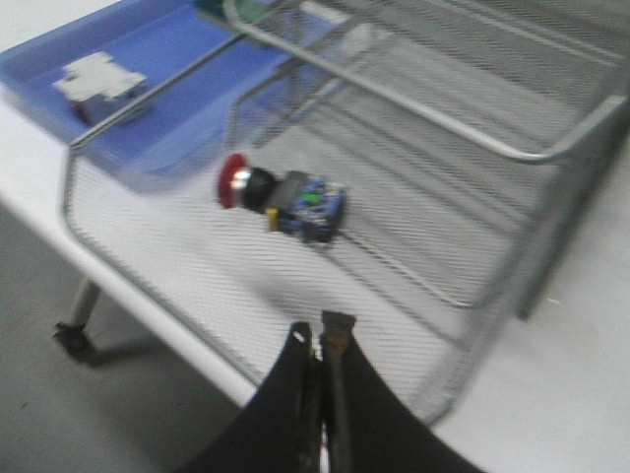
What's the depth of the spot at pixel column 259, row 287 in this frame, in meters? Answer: It's 0.380 meters away.
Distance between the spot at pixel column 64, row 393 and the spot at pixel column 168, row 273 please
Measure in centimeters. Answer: Around 79.8 centimeters, point to point.
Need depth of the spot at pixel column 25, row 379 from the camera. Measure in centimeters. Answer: I'd say 102.0 centimeters.
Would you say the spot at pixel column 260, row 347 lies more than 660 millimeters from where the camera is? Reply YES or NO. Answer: NO.
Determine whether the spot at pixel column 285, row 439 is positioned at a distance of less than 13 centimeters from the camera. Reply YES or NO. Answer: YES.
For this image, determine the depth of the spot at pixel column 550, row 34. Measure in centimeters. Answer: It's about 34.9 centimeters away.
